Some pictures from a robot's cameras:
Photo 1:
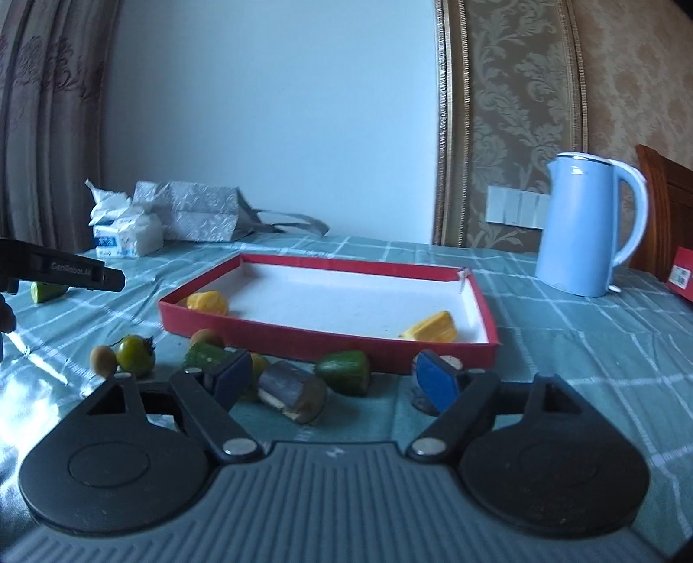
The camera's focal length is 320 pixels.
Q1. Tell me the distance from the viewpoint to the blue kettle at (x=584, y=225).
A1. It's about 40 centimetres away.

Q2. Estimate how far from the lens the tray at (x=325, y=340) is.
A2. 25 centimetres from the camera.

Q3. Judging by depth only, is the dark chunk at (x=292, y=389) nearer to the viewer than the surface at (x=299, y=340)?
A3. Yep

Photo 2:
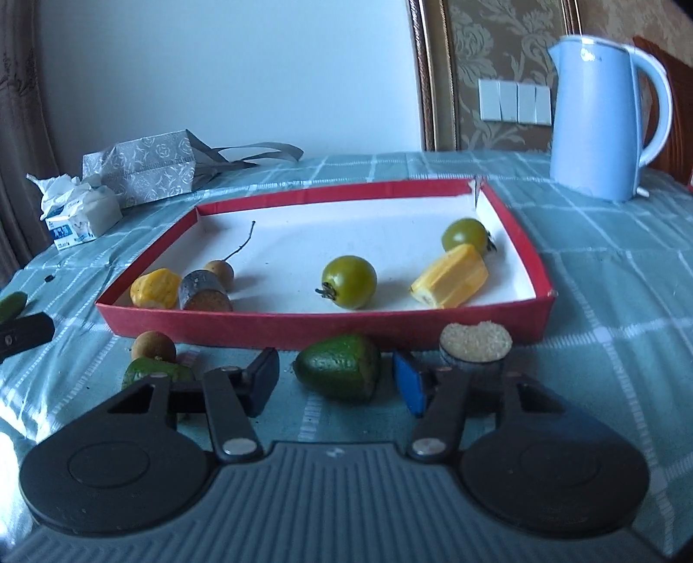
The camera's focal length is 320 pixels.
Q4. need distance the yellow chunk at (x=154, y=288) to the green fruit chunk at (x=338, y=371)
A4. Approximately 17 centimetres.

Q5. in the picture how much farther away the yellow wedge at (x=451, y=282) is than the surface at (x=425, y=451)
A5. Depth difference is 14 centimetres.

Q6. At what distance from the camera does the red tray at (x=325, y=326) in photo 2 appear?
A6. Depth: 17 centimetres.

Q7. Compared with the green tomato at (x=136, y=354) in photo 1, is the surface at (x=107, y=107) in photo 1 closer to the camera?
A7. Nope

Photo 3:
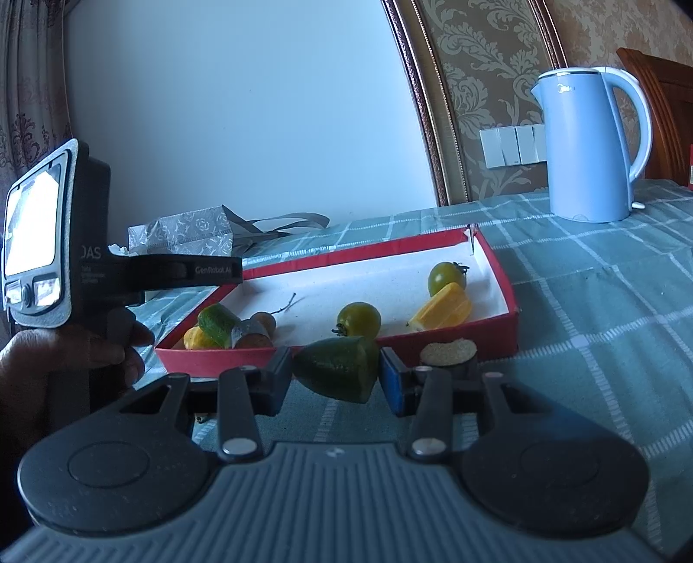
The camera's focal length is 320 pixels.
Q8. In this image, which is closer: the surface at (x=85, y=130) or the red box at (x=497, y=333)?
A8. Going with the red box at (x=497, y=333).

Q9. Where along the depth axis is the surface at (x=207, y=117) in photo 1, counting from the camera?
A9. Somewhere near 88 centimetres.

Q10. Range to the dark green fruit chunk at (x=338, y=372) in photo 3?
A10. The depth is 13 centimetres.

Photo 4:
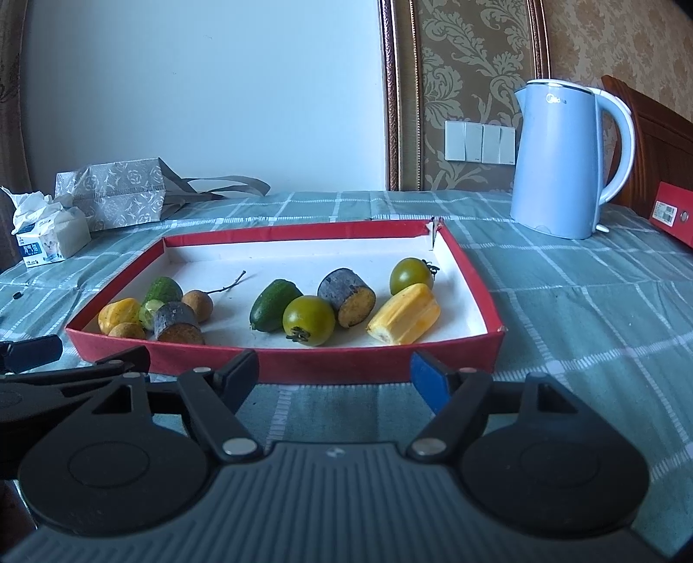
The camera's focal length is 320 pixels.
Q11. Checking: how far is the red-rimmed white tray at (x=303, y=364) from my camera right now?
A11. It's 17 centimetres away.

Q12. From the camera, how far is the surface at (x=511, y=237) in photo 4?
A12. 39 centimetres, roughly.

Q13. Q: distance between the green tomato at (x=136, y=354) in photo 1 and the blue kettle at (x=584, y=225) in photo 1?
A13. Roughly 61 centimetres.

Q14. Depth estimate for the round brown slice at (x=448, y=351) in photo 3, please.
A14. The depth is 18 centimetres.

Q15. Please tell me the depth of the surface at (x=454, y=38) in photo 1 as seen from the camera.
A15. Somewhere near 60 centimetres.

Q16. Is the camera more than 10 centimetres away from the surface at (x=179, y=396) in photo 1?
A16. Nope

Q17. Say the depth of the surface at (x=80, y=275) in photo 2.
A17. Estimated at 33 centimetres.

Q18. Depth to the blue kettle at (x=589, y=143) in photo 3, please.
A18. Estimated at 33 centimetres.

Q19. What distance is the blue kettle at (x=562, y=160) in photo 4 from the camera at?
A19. About 35 centimetres from the camera.

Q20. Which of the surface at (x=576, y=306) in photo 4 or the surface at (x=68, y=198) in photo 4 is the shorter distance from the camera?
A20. The surface at (x=576, y=306) in photo 4 is the nearer one.

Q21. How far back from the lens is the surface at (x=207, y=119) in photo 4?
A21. That's 70 centimetres.

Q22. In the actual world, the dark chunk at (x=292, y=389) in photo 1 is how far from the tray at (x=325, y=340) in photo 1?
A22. About 7 centimetres apart.

